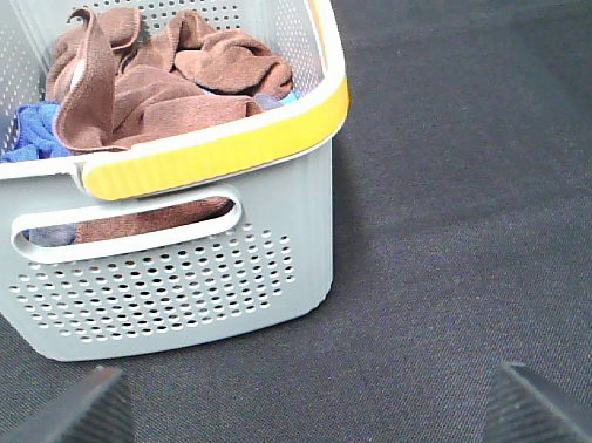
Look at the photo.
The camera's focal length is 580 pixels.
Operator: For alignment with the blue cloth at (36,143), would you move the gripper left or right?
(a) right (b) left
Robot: (b)
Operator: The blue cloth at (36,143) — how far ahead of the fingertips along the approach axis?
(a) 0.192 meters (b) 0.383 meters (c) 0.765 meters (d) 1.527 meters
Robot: (b)
